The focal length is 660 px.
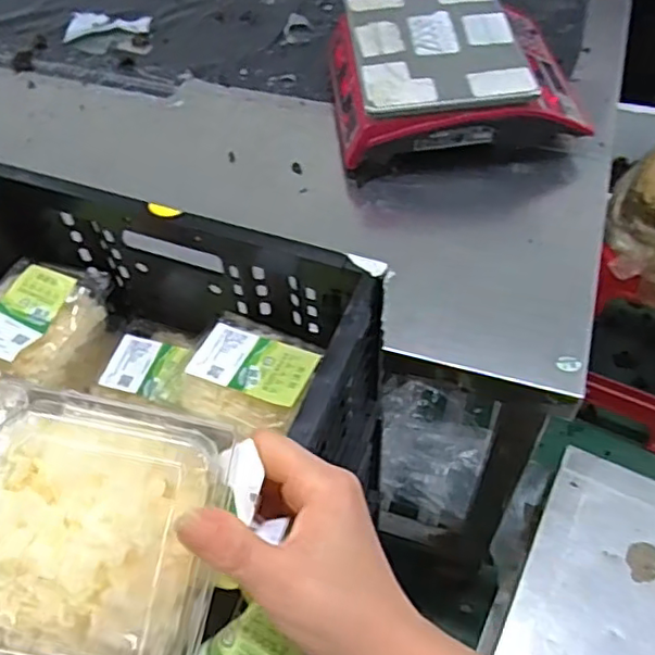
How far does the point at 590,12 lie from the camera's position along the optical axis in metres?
1.112

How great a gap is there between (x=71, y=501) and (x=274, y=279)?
1.153 ft

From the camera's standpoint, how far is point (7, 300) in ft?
2.011

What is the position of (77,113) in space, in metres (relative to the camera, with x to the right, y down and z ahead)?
(-0.387, -0.332, 1.013)

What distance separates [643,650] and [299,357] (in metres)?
0.553

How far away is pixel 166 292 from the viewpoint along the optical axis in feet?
2.234

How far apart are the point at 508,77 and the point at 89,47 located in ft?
2.318

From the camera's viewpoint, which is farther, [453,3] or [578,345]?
[453,3]

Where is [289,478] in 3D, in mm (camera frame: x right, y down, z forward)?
(-18, 70, 307)

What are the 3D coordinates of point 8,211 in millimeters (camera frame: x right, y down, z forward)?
(-303, -110, 620)

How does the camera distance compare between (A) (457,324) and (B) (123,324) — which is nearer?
(B) (123,324)

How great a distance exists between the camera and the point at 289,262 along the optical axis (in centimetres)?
61.8

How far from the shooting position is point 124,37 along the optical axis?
111.9cm

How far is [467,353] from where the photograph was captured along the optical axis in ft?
2.403

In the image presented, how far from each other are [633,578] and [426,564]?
0.510 meters

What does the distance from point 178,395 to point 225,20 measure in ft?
2.729

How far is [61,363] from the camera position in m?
0.597

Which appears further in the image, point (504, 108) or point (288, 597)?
point (504, 108)

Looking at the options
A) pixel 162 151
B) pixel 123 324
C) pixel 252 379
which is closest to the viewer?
pixel 252 379

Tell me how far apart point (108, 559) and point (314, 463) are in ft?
0.327

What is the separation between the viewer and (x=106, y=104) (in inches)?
40.03

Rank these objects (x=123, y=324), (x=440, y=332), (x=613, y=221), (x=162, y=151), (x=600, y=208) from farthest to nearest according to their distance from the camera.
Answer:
(x=613, y=221), (x=162, y=151), (x=600, y=208), (x=440, y=332), (x=123, y=324)

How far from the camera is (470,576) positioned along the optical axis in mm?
1240
